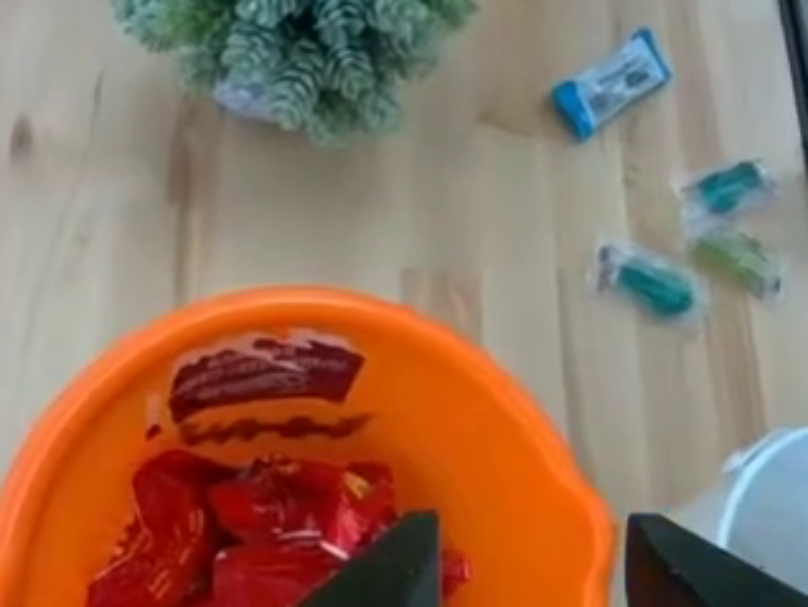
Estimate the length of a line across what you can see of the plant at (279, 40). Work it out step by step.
Physical size: about 11.6 cm
Edge pixels: (141, 40), (440, 40)
Apparent size = 440 - 141 = 299 px
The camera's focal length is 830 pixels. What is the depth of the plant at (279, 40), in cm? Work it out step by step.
Distance from the camera = focal length * physical size / apparent size = 830 * 11.6 / 299 = 32.2 cm
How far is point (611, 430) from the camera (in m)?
0.420
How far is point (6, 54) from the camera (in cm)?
36.3
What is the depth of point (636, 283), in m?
0.447
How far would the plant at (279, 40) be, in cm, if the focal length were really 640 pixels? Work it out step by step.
Distance from the camera = focal length * physical size / apparent size = 640 * 11.6 / 299 = 24.8 cm
